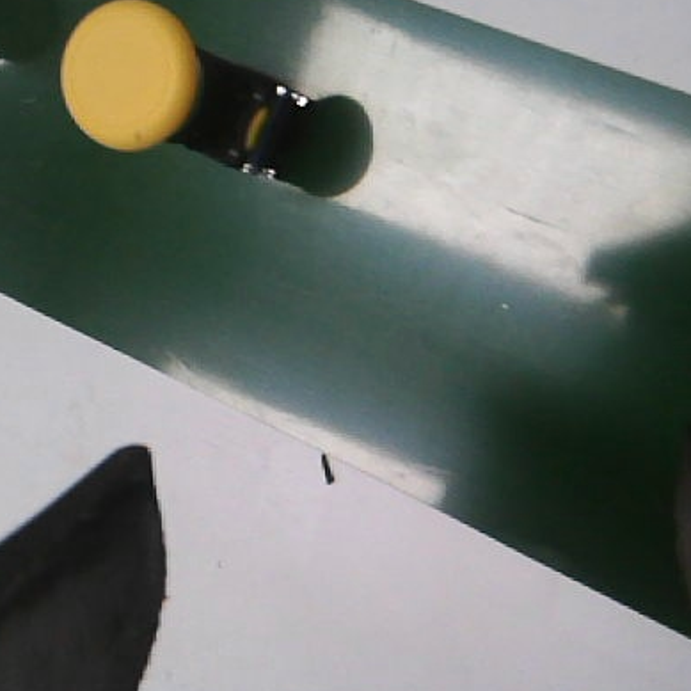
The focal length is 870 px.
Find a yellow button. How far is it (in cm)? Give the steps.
Position in the image: (130, 68)
Edge pixels: (61, 74), (199, 74)
Size in pixels = 199 - 61 = 138 px
Actual size ≈ 3.4 cm
Distance from the camera = focal length * actual size / size in pixels = 870 * 3.4 / 138 = 21.4 cm
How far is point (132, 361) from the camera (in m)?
0.398
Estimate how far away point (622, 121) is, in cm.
26.5
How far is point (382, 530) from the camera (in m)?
0.359
